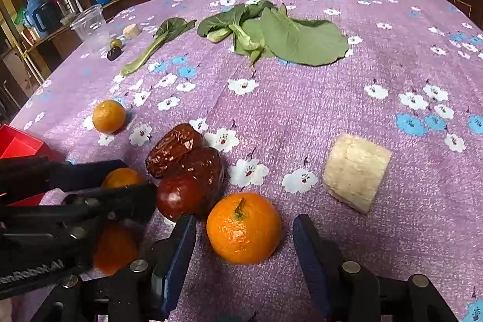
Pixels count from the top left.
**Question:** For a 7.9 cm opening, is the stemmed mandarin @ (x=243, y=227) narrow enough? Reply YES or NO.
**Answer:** YES

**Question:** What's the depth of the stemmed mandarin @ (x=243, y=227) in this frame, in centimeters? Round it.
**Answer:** about 11 cm

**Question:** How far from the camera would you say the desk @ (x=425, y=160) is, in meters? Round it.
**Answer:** about 0.13 m

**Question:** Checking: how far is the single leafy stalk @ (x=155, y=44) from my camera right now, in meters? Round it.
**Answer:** about 0.31 m

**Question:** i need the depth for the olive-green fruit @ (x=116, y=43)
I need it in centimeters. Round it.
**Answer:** about 35 cm

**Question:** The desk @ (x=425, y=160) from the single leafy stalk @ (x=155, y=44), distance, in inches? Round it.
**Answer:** about 14 in

